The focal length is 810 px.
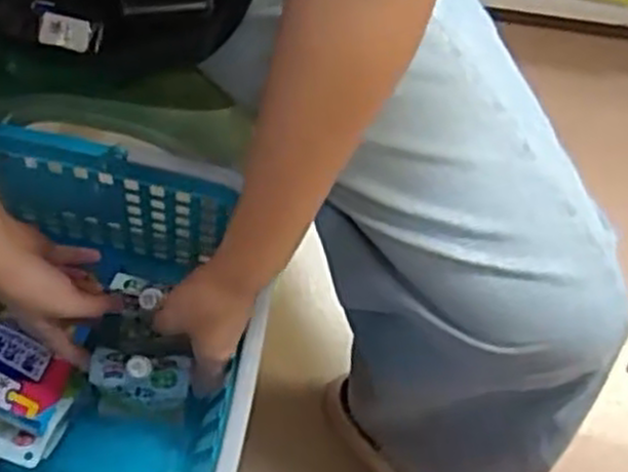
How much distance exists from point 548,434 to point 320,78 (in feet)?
1.218

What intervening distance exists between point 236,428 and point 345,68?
0.282 m

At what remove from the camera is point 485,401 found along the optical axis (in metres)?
0.666

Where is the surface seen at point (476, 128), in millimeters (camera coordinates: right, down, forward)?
(101, -68, 527)

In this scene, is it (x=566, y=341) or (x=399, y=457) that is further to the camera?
(x=399, y=457)

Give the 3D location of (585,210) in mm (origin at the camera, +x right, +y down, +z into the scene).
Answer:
(170, -17, 544)

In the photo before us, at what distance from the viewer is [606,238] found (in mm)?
550

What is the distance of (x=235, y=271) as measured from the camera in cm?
50.4

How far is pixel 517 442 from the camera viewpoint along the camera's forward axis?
663 mm

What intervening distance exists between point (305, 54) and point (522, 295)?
216 mm

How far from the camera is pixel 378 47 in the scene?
38.8 cm

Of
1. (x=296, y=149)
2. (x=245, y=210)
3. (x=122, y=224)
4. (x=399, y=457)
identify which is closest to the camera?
(x=296, y=149)

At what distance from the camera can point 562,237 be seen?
1.719 feet

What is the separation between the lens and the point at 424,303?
1.906 ft

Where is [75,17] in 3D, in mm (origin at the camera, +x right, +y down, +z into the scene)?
(-142, -131, 464)

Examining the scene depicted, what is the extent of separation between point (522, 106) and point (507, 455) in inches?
11.53

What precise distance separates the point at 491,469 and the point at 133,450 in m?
0.311

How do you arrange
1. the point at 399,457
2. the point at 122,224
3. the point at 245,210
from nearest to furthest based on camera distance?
the point at 245,210 → the point at 122,224 → the point at 399,457

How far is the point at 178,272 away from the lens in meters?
0.788

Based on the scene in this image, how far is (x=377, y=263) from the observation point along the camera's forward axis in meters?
0.591

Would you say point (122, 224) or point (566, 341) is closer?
point (566, 341)

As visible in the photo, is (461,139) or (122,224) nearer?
(461,139)

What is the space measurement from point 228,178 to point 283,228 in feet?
0.505
